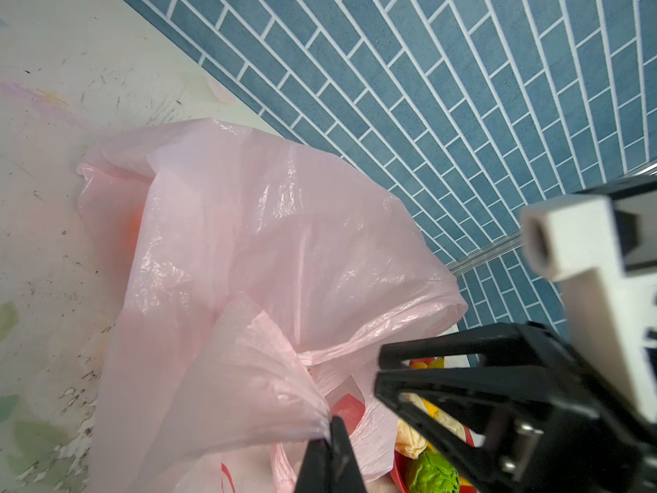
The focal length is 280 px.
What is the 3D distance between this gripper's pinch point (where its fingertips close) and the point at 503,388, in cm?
8.1

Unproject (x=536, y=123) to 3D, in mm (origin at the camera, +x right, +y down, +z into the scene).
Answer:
(459, -250, 635)

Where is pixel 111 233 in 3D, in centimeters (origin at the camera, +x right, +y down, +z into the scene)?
(-20.4, -1.1, 26.0)

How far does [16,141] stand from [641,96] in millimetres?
1004

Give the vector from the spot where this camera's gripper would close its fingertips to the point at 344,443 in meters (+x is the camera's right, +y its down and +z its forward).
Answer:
(0.006, -0.006, -0.015)

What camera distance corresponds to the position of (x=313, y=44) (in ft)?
1.696

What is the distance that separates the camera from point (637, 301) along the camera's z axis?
0.352 ft

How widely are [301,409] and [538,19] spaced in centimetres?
68.9

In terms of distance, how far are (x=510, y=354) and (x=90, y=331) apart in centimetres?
29.5

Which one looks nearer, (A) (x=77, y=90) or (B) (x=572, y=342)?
(B) (x=572, y=342)

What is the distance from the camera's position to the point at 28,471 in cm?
15.7

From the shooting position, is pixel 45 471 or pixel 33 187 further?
pixel 33 187

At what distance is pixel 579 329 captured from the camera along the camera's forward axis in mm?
128

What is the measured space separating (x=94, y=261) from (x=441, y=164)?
0.698 metres

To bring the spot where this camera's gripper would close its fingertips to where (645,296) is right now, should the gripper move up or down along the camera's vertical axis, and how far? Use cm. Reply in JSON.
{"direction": "up", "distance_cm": 4.0}

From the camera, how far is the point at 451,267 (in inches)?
39.12

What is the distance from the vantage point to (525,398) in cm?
10.9

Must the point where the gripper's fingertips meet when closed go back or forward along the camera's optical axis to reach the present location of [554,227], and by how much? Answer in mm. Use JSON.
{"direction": "forward", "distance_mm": 21}

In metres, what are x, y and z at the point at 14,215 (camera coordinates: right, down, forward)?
(-0.245, -0.023, 0.217)

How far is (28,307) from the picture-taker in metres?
0.195

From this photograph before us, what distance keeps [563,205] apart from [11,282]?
33.5cm

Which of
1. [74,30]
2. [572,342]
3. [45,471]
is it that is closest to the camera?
[572,342]

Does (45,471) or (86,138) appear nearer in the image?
(45,471)

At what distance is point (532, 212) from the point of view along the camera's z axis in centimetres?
12.1

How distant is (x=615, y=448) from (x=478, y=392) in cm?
4.5

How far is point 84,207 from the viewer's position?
10.02 inches

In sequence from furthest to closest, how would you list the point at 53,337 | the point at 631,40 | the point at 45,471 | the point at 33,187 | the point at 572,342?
the point at 631,40
the point at 33,187
the point at 53,337
the point at 45,471
the point at 572,342
